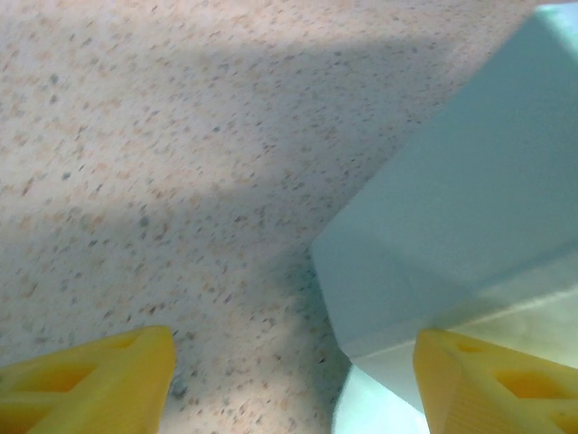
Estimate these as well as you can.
What's the forward offset of the box at (470, 207) from the fingertips along the tool axis? Answer: 0.2 inches
which direction should the robot hand go, and how much, to face the box at (470, 207) straight on Answer: 1.6 inches to the right, 1.5 inches up
